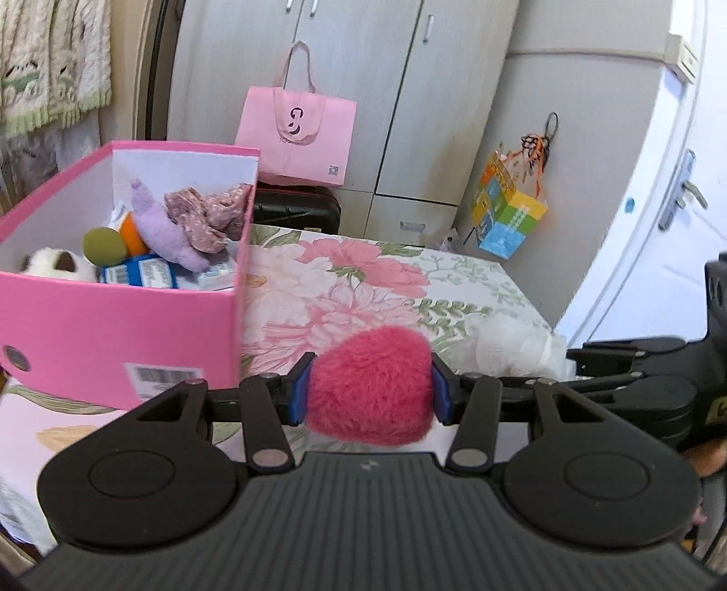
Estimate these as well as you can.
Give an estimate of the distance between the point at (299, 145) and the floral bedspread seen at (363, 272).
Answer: Approx. 60.2 centimeters.
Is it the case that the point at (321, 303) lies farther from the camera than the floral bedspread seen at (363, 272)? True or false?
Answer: False.
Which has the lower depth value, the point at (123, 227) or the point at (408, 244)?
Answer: The point at (123, 227).
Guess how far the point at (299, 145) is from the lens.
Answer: Approx. 86.1 centimeters.
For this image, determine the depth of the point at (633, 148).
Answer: Approx. 51.7 centimeters.
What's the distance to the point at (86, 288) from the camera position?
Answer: Approx. 12.3 centimeters.
